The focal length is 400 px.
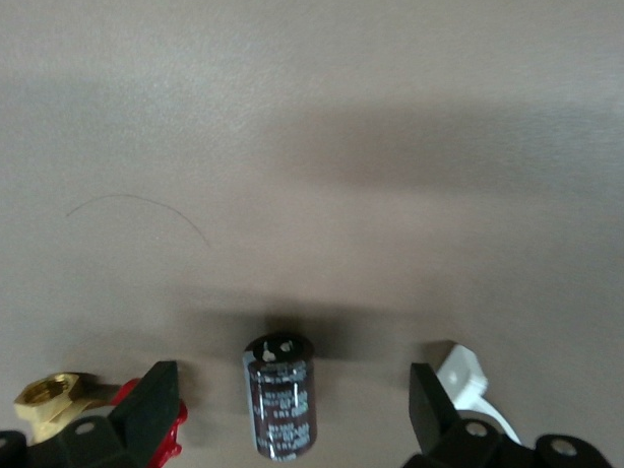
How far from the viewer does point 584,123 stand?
14.5 cm

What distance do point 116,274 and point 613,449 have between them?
24.5 cm

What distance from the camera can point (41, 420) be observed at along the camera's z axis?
0.177m

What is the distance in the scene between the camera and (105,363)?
194 mm

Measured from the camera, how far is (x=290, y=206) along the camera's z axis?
6.45 inches

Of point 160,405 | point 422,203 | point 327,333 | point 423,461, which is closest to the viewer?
point 423,461

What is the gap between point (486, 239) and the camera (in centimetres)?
16.0

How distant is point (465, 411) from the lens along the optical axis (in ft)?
0.509

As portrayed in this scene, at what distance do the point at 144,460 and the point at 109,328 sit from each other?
0.272 feet

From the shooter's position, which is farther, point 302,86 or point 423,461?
point 302,86

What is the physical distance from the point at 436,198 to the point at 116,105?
13.4cm

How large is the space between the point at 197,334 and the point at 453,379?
0.116m

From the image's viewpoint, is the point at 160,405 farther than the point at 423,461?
Yes

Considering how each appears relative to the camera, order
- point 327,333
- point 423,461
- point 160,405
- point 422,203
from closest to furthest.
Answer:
1. point 423,461
2. point 160,405
3. point 422,203
4. point 327,333

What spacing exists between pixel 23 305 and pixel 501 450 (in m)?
0.208

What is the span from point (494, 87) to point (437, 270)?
0.074 m

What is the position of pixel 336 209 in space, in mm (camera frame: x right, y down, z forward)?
(10, -10, 162)

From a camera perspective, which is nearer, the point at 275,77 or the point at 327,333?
the point at 275,77

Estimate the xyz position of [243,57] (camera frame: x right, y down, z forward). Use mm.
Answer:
(-26, -67, 150)

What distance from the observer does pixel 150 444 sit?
0.128 metres

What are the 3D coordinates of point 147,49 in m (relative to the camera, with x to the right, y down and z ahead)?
(-0.063, -0.071, 0.152)

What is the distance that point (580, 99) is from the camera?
143 mm

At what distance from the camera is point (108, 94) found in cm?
15.8
